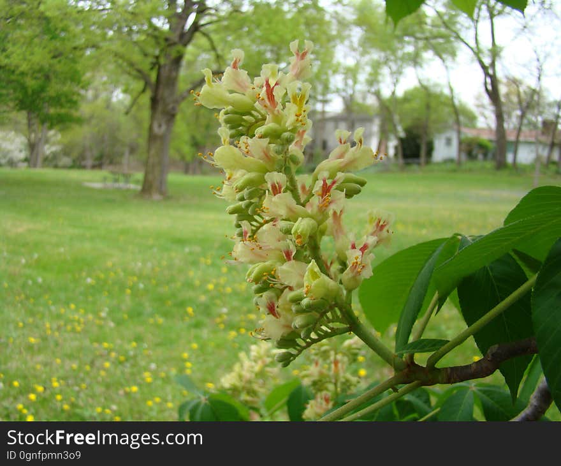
what depth is the green leaf located at x=505, y=323 at

Approx. 42.8 cm.

Wider than 3 cm? I mean the flower cluster located at x=289, y=202.

Yes.

Before I do anything, I need to know how wide the leaf stem located at x=481, y=322 is.

Approx. 0.4 cm.

Any idea how far the brown branch located at x=473, y=368 is from the green leaf located at x=505, y=323?

Approx. 3.4 cm.

